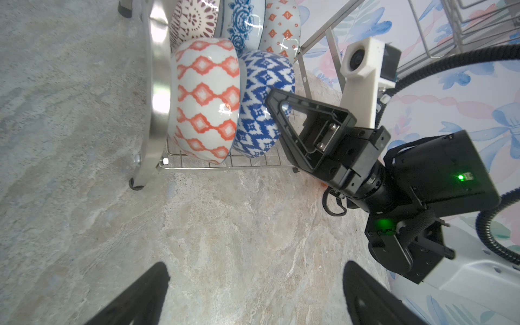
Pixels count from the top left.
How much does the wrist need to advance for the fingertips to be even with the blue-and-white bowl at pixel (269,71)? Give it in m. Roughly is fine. 0.13m
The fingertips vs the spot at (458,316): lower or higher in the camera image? higher
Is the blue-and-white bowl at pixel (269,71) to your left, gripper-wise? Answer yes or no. no
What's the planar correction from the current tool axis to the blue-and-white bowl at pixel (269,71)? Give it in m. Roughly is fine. 0.01m to the right / 0.08m up
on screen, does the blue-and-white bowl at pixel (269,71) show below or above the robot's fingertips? above
